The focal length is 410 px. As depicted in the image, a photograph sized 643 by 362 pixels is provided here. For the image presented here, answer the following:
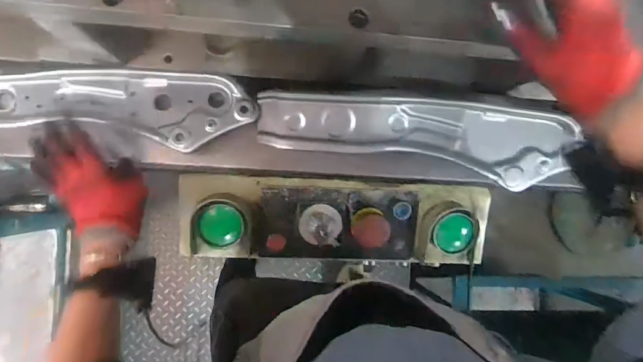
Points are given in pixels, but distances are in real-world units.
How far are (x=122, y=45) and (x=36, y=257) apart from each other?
28.26 inches

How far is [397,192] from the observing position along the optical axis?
0.660 metres

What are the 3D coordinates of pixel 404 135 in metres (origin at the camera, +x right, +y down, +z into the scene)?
(0.115, -0.062, 0.567)

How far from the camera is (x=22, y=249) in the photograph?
0.995 metres

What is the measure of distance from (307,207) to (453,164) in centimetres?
23.2

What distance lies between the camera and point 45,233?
1005 mm

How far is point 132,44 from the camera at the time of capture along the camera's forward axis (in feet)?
1.845

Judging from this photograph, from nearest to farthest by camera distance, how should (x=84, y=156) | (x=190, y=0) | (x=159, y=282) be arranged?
1. (x=190, y=0)
2. (x=84, y=156)
3. (x=159, y=282)

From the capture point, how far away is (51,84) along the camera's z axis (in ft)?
1.957

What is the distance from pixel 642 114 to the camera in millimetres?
349

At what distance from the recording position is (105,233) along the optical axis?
0.500 meters

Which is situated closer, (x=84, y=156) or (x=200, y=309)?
(x=84, y=156)

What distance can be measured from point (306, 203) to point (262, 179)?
0.254 feet

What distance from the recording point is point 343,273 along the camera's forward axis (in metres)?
0.820

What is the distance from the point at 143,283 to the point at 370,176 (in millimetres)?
355

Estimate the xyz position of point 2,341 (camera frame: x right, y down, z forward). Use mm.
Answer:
(-778, 391, 1005)

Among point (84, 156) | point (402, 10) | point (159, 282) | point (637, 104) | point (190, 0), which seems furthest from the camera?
point (159, 282)

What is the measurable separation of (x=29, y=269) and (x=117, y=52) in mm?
733

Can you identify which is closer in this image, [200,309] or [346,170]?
[346,170]

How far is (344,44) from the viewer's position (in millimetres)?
487

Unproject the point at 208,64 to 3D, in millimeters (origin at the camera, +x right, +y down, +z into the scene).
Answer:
(-161, -166, 593)

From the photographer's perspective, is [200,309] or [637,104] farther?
[200,309]

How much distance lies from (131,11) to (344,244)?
43.7cm
